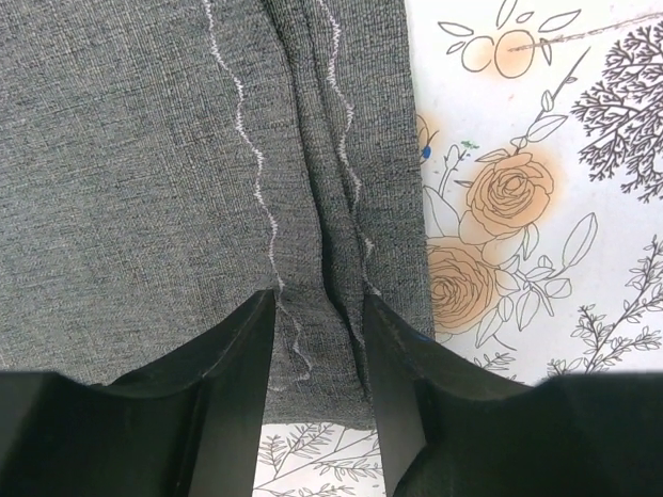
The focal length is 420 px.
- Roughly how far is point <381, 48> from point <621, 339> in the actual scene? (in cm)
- 13.8 cm
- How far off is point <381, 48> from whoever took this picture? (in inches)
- 4.7 in
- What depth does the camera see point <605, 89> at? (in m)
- 0.122 m
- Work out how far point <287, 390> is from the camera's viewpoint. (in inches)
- 6.6 in
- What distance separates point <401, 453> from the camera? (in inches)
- 3.0 in
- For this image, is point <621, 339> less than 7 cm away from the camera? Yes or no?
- no
